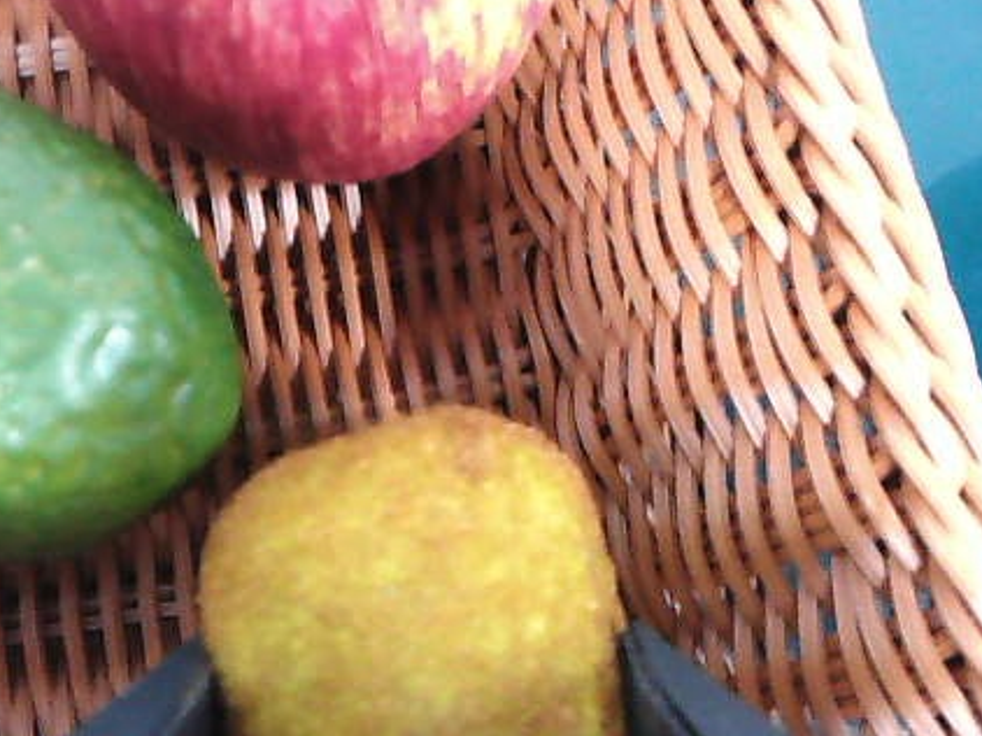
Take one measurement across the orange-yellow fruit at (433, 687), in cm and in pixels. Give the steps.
Real size ~ 4.0 cm
Edges: (226, 694), (617, 681)
Size in the image = sqrt((617 - 226)**2 + (694 - 681)**2) = 391 px
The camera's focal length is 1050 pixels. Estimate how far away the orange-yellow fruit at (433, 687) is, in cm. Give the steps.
Depth = focal length * real size / size in the image = 1050 * 4.0 / 391 = 10.7 cm
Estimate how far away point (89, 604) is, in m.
0.155
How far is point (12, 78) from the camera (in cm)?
16.7
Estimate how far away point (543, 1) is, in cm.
13.1
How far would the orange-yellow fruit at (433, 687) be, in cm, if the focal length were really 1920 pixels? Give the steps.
Depth = focal length * real size / size in the image = 1920 * 4.0 / 391 = 19.6 cm
